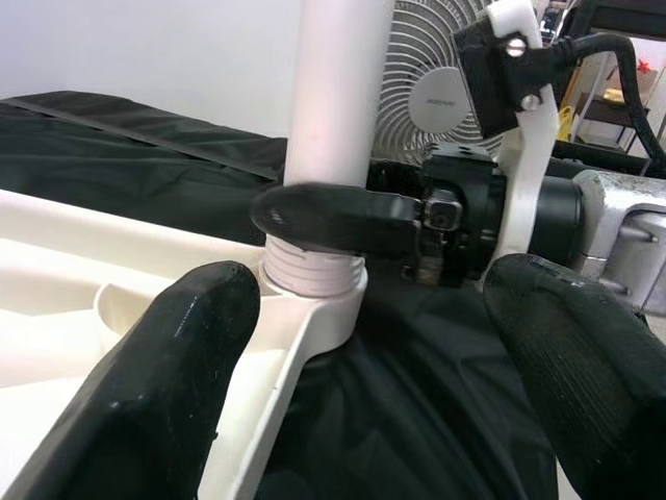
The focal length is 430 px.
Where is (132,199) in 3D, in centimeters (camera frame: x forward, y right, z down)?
(31.5, -15.4, -3.7)

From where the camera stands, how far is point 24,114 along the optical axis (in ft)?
1.486

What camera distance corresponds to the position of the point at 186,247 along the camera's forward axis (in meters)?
0.212

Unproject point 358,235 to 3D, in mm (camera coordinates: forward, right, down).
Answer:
(171, 8, -5)

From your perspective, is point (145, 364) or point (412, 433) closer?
point (145, 364)

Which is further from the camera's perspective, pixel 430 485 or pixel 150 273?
pixel 150 273

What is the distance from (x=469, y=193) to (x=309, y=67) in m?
0.083

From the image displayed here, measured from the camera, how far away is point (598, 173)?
0.537 ft

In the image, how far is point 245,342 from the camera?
0.093 metres

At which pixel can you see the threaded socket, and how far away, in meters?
(312,277), 0.197 meters

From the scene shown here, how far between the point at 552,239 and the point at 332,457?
4.66 inches

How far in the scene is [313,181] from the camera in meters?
0.181

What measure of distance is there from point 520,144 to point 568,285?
0.094 meters

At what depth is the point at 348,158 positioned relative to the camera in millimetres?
178

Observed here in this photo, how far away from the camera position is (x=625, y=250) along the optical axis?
0.499 ft

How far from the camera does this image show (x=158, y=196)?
1.074 ft

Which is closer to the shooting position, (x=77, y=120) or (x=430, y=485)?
(x=430, y=485)

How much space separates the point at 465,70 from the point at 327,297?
0.369 feet
